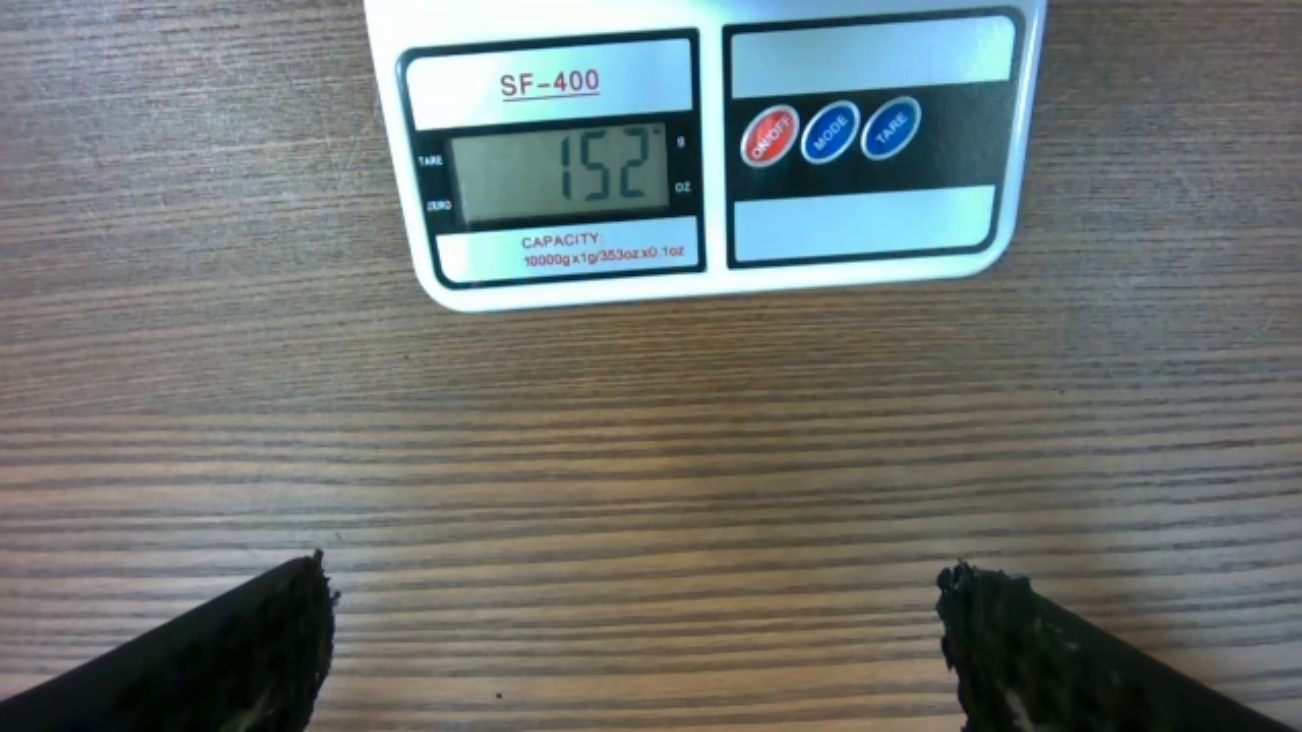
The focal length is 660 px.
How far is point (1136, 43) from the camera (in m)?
0.168
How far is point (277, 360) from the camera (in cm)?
18.8
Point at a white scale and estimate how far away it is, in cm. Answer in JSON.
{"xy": [711, 143], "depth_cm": 15.5}
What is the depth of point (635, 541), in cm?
20.6
